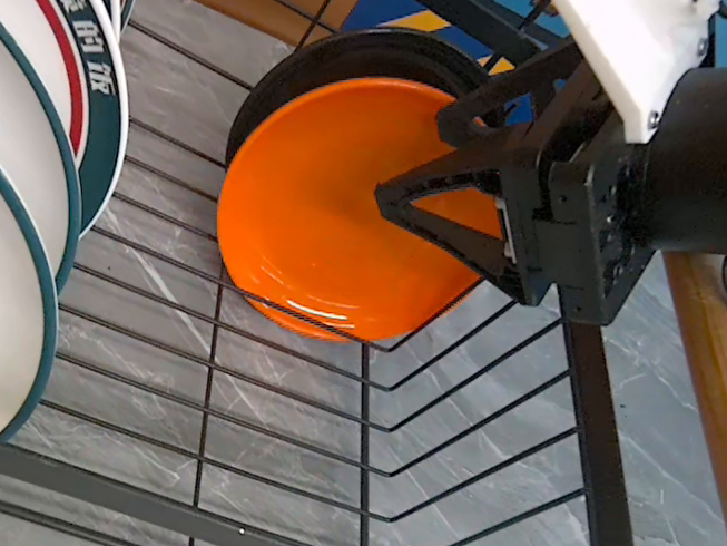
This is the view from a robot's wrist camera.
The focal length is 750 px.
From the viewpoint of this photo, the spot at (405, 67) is 16.1 inches away.
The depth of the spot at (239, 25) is 23.4 inches.
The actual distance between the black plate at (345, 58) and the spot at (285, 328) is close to 5.6 inches.
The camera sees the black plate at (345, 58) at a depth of 15.8 inches.
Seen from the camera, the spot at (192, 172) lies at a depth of 19.0 inches.
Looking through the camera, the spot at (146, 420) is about 14.5 inches away.
